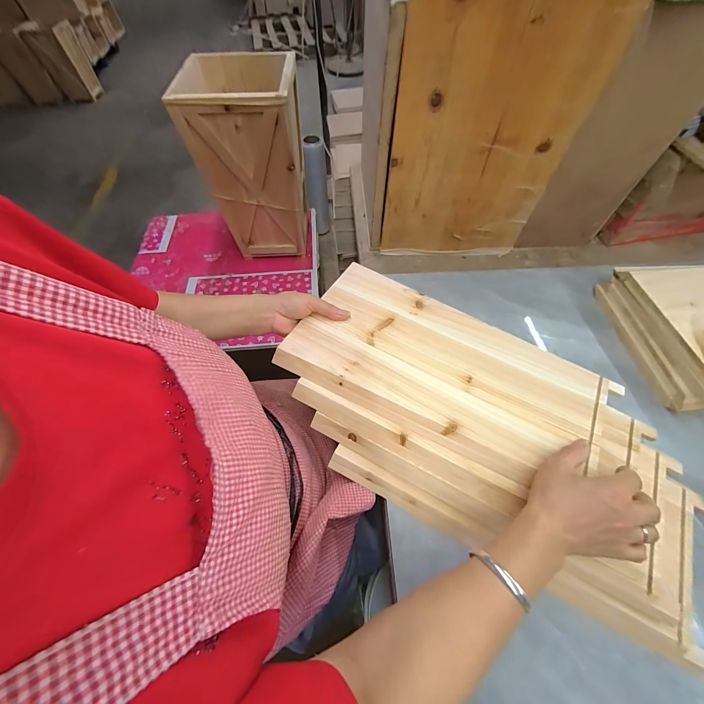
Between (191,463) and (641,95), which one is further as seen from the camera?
(641,95)

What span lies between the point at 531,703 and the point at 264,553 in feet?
1.107

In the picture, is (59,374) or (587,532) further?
(587,532)

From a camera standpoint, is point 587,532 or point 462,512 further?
point 462,512

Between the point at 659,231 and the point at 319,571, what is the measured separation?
36.97 inches

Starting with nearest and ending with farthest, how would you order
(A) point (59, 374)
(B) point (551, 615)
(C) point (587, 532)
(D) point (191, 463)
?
(A) point (59, 374) < (D) point (191, 463) < (C) point (587, 532) < (B) point (551, 615)

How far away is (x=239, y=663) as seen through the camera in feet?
0.574

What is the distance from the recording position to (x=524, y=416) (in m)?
0.393

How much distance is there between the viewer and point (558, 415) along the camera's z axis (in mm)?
392

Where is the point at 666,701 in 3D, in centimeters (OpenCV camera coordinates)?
(32.1, 35.7, 30.5)

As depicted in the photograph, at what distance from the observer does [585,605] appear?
338 millimetres

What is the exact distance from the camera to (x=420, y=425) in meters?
0.391

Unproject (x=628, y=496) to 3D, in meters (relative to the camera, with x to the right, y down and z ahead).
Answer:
(0.269, 0.140, 0.290)

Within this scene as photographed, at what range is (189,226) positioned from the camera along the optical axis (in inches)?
41.64

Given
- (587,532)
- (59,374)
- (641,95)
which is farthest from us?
(641,95)

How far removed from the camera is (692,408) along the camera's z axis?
44.5 cm

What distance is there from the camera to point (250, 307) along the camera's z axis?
44.3 centimetres

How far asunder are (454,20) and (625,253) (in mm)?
601

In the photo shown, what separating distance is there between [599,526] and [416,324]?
31.3cm

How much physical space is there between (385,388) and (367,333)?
0.095 meters

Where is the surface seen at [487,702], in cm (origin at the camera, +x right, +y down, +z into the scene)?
(13.9, 36.1, 30.8)

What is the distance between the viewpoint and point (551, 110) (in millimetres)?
433

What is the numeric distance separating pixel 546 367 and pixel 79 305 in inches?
20.47
